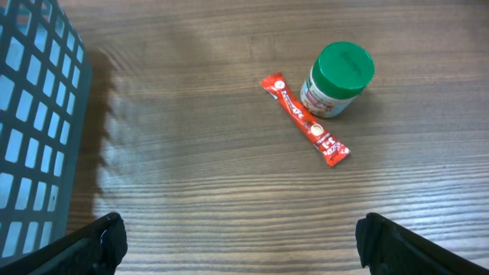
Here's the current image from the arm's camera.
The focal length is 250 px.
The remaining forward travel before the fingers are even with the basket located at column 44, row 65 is 7.0 inches.
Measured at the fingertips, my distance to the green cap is 9.7 inches.
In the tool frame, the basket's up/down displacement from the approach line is 1.2 inches up.
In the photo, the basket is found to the left of the gripper.
